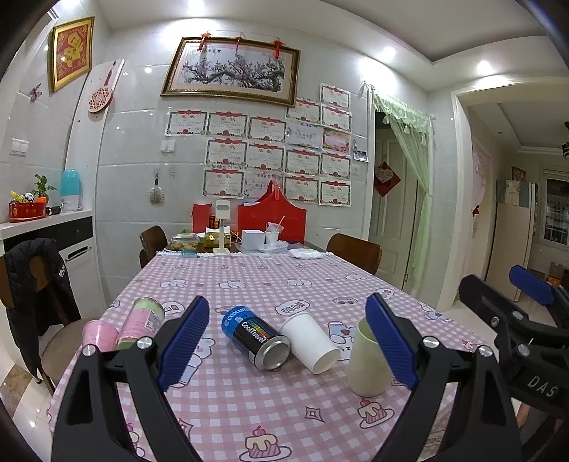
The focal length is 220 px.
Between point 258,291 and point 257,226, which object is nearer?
point 258,291

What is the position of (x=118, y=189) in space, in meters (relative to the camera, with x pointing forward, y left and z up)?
(1.133, 1.132, 0.329)

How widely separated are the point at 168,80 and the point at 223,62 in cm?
41.3

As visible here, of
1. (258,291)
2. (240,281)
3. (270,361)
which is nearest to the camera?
(270,361)

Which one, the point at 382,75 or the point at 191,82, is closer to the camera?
the point at 191,82

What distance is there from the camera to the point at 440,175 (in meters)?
1.85

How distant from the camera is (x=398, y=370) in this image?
7.0 centimetres

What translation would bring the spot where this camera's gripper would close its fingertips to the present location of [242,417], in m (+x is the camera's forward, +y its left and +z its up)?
(0.063, 0.052, -0.181)

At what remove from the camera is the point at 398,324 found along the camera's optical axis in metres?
0.08

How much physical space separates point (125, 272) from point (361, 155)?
2027 mm

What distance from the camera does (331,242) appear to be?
1335mm

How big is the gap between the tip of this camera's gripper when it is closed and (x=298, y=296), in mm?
461

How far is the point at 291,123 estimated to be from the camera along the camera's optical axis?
4.651 ft

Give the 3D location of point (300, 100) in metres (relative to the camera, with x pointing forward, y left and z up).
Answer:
(1.404, -0.108, 1.029)

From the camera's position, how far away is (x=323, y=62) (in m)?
1.39

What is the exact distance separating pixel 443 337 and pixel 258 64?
1.83 metres

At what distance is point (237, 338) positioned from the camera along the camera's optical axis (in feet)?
1.00

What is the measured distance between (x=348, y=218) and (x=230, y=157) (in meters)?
1.00

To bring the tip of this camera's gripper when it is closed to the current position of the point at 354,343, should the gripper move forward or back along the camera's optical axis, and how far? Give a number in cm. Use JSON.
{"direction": "forward", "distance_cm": 11.6}

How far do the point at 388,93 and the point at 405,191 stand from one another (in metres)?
1.09

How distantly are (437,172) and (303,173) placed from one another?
1573 millimetres

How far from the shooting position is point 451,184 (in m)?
1.74

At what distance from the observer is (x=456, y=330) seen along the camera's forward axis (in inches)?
14.59

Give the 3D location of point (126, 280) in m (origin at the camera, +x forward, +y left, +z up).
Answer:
(1.253, 1.147, -0.307)

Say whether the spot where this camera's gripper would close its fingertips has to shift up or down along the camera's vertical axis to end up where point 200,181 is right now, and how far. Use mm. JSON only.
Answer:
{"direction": "up", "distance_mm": 398}

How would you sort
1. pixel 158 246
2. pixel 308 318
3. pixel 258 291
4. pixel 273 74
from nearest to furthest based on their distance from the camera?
pixel 308 318, pixel 258 291, pixel 158 246, pixel 273 74

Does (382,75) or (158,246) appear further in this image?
(382,75)
